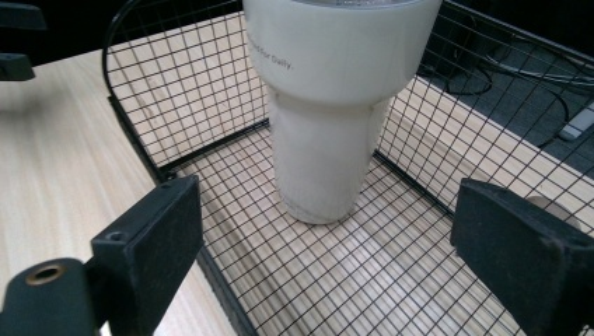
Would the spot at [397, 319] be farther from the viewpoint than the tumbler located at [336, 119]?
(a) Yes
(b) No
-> a
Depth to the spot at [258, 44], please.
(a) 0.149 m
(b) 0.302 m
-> a
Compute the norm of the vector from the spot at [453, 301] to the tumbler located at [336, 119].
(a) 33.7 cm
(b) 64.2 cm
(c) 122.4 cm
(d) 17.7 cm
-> d
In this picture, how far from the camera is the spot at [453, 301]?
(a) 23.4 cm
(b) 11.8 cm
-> a
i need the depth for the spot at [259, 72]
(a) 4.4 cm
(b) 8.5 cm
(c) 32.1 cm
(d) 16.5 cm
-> d
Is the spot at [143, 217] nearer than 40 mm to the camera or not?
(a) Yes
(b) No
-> b
